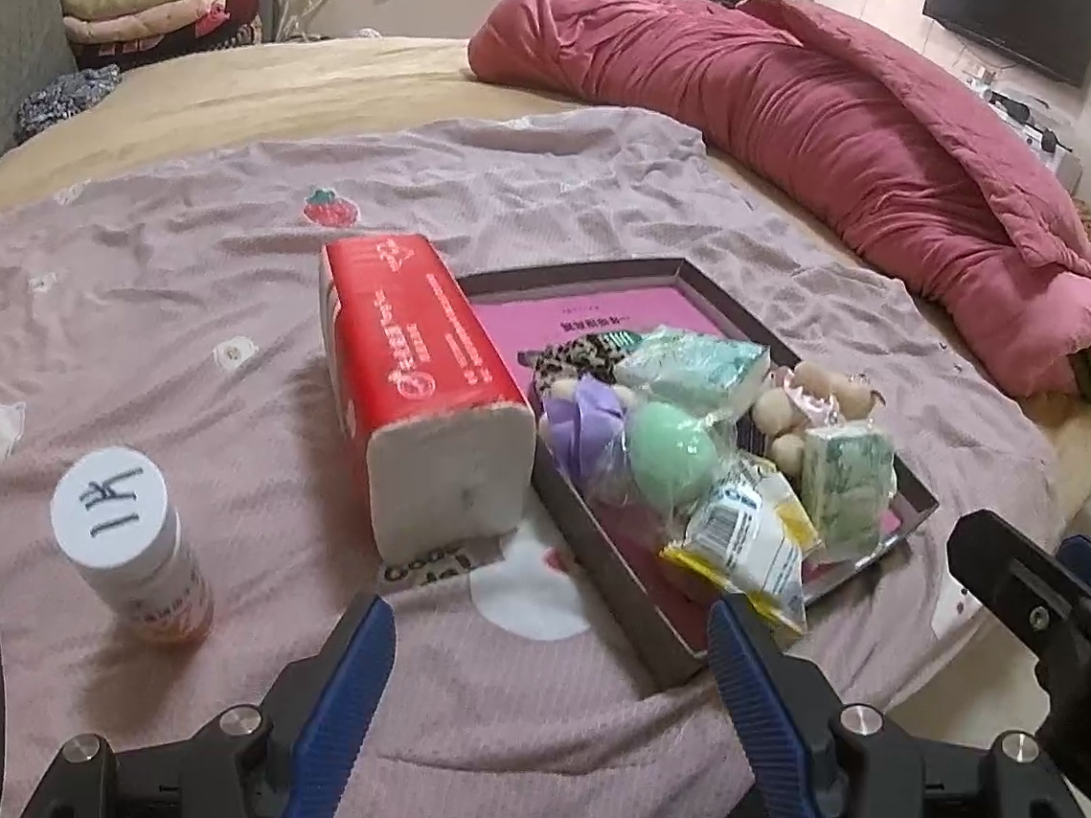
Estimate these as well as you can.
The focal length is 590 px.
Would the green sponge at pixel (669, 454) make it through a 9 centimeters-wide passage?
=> yes
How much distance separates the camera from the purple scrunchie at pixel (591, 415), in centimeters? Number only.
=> 29.2
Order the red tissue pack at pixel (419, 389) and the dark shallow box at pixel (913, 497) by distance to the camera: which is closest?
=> red tissue pack
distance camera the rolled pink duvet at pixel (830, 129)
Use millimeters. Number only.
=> 688
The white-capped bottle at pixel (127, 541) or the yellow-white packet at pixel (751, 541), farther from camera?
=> yellow-white packet
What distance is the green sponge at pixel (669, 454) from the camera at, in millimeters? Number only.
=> 272
